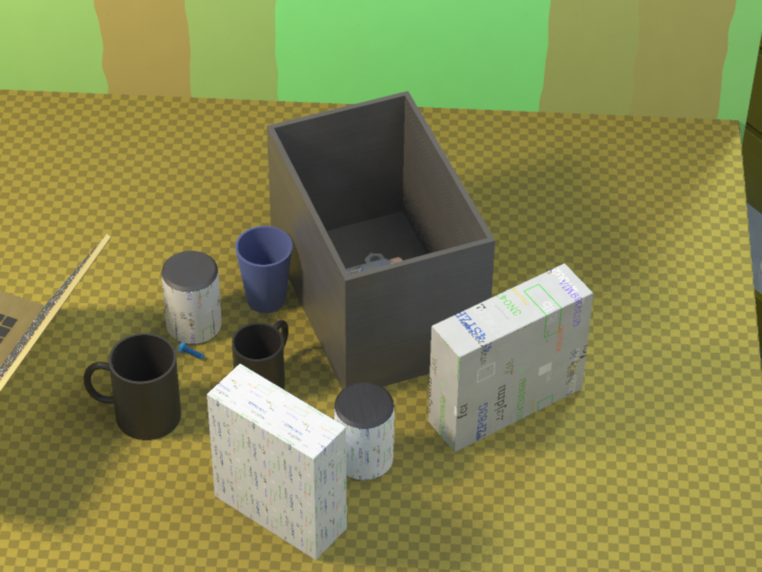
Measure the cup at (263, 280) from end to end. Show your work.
Physical size ≈ 11.8 cm
Endpoints: (263, 226), (263, 313)
Size in the image = 313 − 226 = 87 px
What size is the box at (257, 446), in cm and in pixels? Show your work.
Physical size ≈ 19.8 cm
Endpoints: (209, 416), (346, 503)
Size in the image = √((346 − 209)² + (503 − 416)²) = 162 px
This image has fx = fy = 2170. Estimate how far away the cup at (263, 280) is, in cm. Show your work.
Depth = focal length × physical size ÷ size in the image = 2170 × 11.8 ÷ 87 = 294.3 cm
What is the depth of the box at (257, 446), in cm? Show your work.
Depth = focal length × physical size ÷ size in the image = 2170 × 19.8 ÷ 162 = 265.2 cm
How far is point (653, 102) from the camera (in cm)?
318.4
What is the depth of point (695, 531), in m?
2.681
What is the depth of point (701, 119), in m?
3.200
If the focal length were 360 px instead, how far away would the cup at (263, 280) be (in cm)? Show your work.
Depth = focal length × physical size ÷ size in the image = 360 × 11.8 ÷ 87 = 48.8 cm
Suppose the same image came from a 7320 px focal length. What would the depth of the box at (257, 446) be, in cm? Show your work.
Depth = focal length × physical size ÷ size in the image = 7320 × 19.8 ÷ 162 = 894.7 cm
